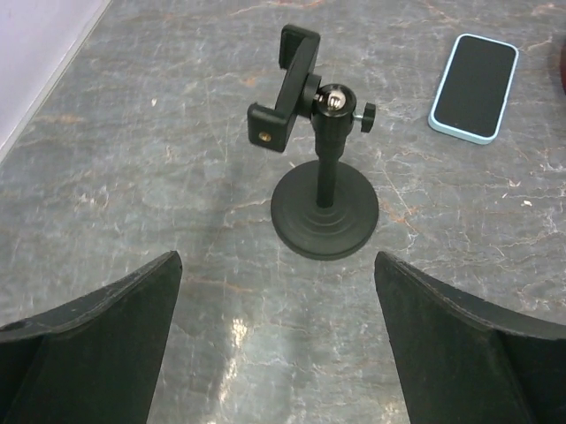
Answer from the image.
### left or right of the jaws: the black round-based phone stand at <317, 233>
(A) right (B) left
A

### fingertips to the black round-based phone stand at <317, 233>, forward component along the gripper's pointing direction only?
(A) 8 cm (B) 13 cm (C) 5 cm (D) 21 cm
B

